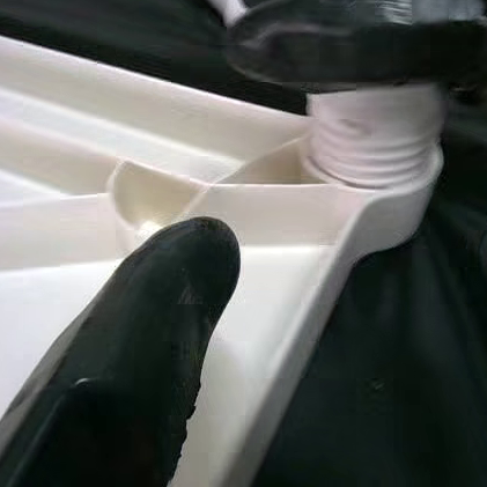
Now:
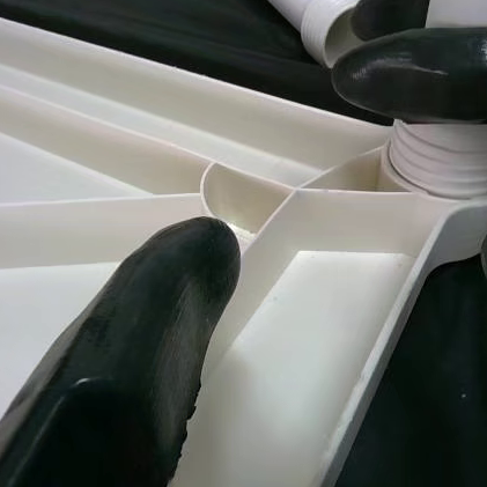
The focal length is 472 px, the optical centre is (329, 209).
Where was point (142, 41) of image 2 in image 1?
[54, 29]
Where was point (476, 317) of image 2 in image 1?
[395, 303]
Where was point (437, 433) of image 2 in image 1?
[352, 425]
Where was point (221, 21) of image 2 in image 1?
[142, 6]
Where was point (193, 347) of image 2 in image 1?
on the gripper
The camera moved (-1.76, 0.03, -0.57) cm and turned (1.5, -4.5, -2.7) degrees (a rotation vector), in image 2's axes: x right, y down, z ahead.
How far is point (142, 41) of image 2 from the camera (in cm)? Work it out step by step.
Same point in image 1: (54, 29)
Lens distortion: too large to triangulate
Depth by eye ≈ 29.5 cm
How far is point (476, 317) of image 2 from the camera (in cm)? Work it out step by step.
Same point in image 1: (395, 303)
Lens distortion: small
With the camera's turn undone = (395, 303) rotated by (-1.5, 4.5, 2.7) degrees = (429, 321)
Shift in x = 429 - 476 = -47 px
Pixels from centre = 429 - 329 = 100 px
Depth = (focal length * move right - pixels from centre * move ahead) / shift = (472 * (-1.76) - 100 * (-0.57)) / (-47) = (-830.72 - (-57)) / (-47) = -773.72 / (-47) = 16.5 cm
